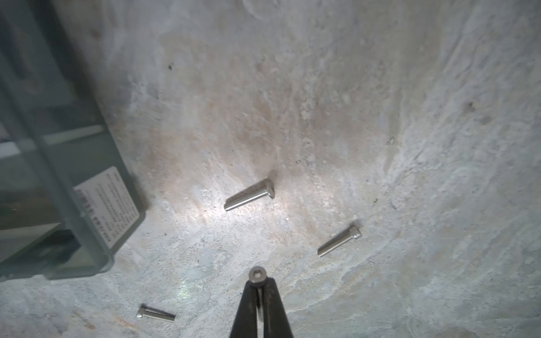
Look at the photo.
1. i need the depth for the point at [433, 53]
approx. 3.8 inches
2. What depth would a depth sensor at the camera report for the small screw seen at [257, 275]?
approx. 3.6 inches
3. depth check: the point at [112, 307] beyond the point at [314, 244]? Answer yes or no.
yes
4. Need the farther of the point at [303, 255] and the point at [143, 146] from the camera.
the point at [303, 255]
